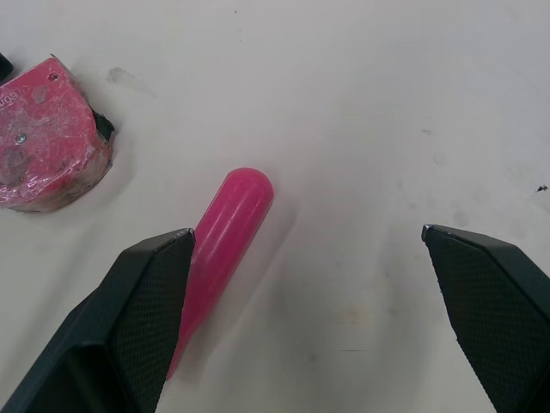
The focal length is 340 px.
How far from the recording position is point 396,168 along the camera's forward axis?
0.491 feet

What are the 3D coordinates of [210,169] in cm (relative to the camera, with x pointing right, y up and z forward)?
(-2.9, 1.6, 14.7)

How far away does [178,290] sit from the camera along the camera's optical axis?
3.45 inches

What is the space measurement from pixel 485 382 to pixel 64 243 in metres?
0.152

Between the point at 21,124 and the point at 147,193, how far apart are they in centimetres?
5.9

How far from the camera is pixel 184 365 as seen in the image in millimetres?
123

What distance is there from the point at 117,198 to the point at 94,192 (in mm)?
11

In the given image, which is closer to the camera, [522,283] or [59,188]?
[522,283]

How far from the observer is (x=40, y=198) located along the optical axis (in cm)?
13.6

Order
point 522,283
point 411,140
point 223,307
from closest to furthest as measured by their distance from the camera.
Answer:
point 522,283 < point 223,307 < point 411,140

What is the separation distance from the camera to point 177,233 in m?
0.092

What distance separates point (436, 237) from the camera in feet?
0.307

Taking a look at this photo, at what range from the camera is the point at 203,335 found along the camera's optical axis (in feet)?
0.414

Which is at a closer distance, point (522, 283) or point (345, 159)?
point (522, 283)

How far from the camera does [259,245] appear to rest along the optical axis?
0.136m

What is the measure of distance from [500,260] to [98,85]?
17.8 cm

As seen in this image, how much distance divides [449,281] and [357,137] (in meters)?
0.083

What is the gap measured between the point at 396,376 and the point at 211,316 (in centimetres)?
7.1

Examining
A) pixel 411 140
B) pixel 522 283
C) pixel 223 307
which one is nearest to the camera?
pixel 522 283

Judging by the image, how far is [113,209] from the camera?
14.4cm

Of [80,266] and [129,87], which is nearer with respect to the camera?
[80,266]

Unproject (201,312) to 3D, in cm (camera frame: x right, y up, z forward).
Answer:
(-2.7, -3.7, 11.9)

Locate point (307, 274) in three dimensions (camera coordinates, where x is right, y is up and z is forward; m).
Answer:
(0.012, -0.027, 0.134)
